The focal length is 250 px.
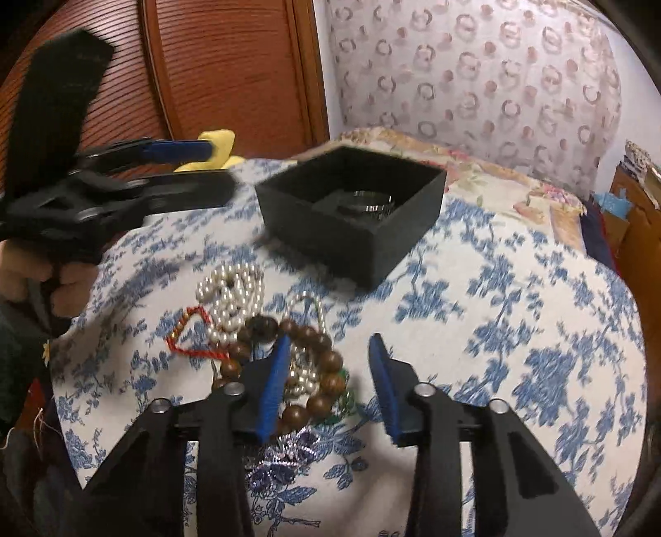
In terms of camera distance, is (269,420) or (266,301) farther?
(266,301)

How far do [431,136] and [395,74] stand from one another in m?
0.587

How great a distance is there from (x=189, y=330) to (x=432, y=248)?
220 mm

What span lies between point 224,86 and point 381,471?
1.126 meters

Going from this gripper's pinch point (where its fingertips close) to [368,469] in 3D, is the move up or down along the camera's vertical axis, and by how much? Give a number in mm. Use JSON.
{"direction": "down", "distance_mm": 65}

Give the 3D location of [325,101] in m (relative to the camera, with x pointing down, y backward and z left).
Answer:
(-1.536, -1.815, 0.031)

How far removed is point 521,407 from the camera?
11.1cm

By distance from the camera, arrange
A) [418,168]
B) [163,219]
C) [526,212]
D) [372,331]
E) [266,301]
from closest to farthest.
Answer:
[372,331] → [266,301] → [418,168] → [163,219] → [526,212]

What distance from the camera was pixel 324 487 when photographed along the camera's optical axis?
3.96 inches

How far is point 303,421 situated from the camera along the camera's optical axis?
0.113 meters

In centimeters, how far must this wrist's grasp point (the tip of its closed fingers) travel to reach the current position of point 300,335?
3.0

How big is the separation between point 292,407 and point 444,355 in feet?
0.326

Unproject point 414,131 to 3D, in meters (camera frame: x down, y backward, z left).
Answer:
(-1.190, -1.725, -0.688)

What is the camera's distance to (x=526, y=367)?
12.7 cm

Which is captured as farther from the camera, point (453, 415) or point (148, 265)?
point (148, 265)

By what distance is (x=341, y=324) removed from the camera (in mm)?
173

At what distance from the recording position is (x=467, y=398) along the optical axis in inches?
4.88

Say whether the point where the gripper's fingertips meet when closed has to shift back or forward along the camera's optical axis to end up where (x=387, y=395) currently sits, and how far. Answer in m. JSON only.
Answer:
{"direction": "back", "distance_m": 0.050}

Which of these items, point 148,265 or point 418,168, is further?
point 148,265

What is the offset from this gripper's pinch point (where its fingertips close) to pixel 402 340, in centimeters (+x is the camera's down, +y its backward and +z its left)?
(0.4, -3.0, -4.7)

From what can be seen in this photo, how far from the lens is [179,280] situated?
0.733 feet

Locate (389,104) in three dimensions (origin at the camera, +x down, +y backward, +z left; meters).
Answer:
(-1.411, -1.662, -0.492)

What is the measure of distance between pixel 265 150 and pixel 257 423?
3.908ft

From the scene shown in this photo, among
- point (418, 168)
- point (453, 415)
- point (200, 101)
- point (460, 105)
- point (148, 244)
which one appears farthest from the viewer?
point (460, 105)

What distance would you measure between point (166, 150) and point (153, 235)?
0.664 feet

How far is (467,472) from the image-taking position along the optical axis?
0.304 feet

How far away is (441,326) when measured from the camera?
162 mm
